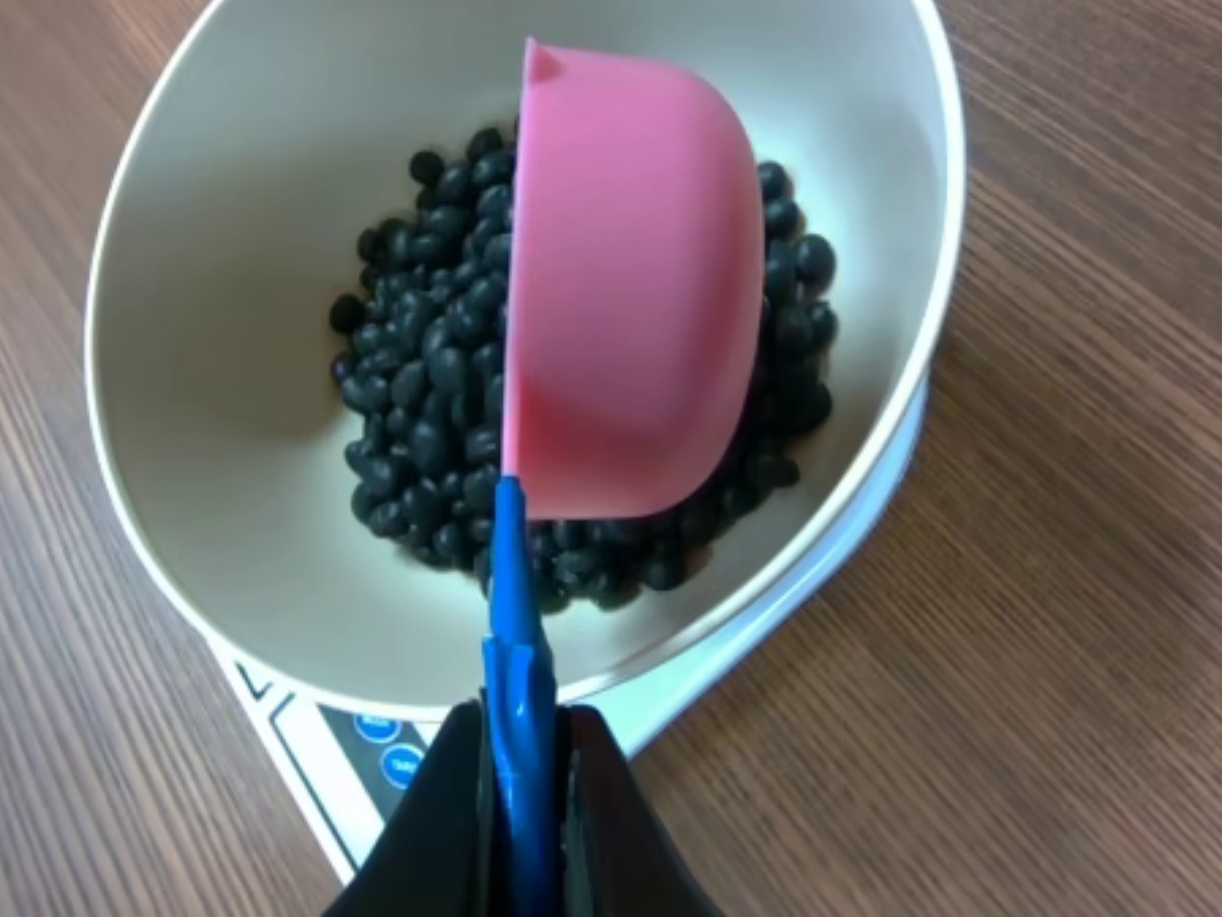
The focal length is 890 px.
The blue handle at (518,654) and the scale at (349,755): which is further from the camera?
The scale
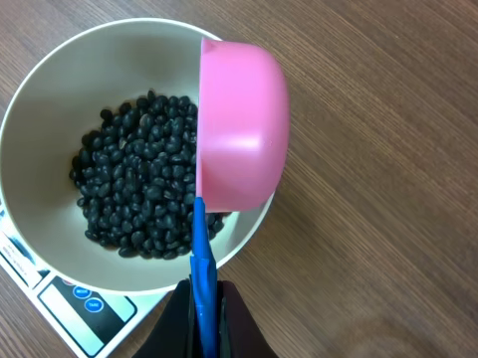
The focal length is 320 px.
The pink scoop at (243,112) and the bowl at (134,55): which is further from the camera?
The bowl
